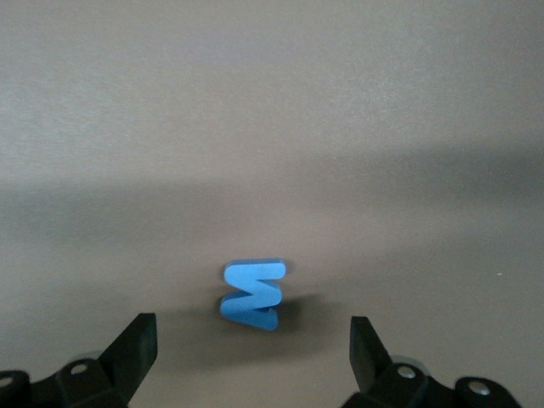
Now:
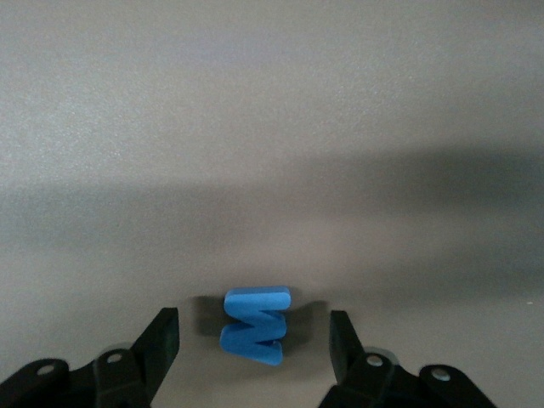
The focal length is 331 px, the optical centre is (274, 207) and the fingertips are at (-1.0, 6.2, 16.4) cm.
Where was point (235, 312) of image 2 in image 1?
[234, 281]
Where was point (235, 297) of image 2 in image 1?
[233, 267]
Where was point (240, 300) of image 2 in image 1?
[237, 270]
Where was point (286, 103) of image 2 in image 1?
[286, 103]
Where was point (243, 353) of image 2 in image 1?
[240, 318]
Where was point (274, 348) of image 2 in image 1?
[269, 315]
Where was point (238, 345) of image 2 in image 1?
[235, 311]
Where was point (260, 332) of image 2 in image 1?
[256, 300]
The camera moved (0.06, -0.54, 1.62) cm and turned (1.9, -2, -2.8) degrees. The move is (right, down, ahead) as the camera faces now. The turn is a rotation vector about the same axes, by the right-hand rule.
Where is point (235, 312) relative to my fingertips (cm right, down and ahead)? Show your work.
Match in image 1: (234, 281)
Lens distortion: small
Without the rotation = (234, 281) rotated by (-1.9, 2, 2.8) degrees = (242, 291)
Parallax in y = 291 - 312 = -21 px
Pixels from centre = 291 - 207 = 84 px
Depth = (focal length * move down - pixels from centre * move ahead) / parallax = (331 * (-0.54) - 84 * 1.62) / (-21) = (-178.74 - 136.08) / (-21) = -314.82 / (-21) = 15.0 cm
Right of the camera = (x - centre x) * depth / focal length = (235 - 274) * 15.0 / 331 = -1.8 cm
Down from the camera = (y - centre y) * depth / focal length = (312 - 207) * 15.0 / 331 = 4.8 cm
From the fingertips = (right, down, depth) - fingertips = (-1.8, 4.8, 15.0) - (-1.0, 6.2, 16.4) = (-0.8, -1.4, -1.4) cm
Between the fingers? maybe
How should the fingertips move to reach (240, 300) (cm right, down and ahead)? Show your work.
Match in image 1: (237, 270)
Lens distortion: small
Without the rotation = (237, 270) rotated by (-1.9, 2, 2.8) degrees = (245, 280)
Parallax in y = 280 - 300 = -20 px
Pixels from centre = 280 - 207 = 73 px
Depth = (focal length * move down - pixels from centre * move ahead) / parallax = (331 * (-0.54) - 73 * 1.62) / (-20) = (-178.74 - 118.26) / (-20) = -297 / (-20) = 14.8 cm
Right of the camera = (x - centre x) * depth / focal length = (240 - 274) * 14.8 / 331 = -1.5 cm
Down from the camera = (y - centre y) * depth / focal length = (300 - 207) * 14.8 / 331 = 4.2 cm
From the fingertips = (right, down, depth) - fingertips = (-1.5, 4.2, 14.8) - (-1.0, 6.2, 16.4) = (-0.5, -2.0, -1.6) cm
Between the fingers? no
